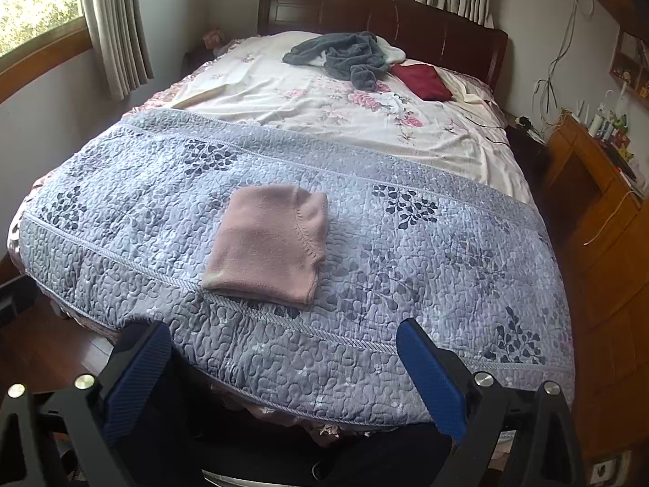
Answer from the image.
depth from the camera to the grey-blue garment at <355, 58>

1.23m

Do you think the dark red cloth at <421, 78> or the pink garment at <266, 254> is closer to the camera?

the pink garment

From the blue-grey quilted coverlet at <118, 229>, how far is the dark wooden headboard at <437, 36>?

2.10m

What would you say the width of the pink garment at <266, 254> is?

0.22m

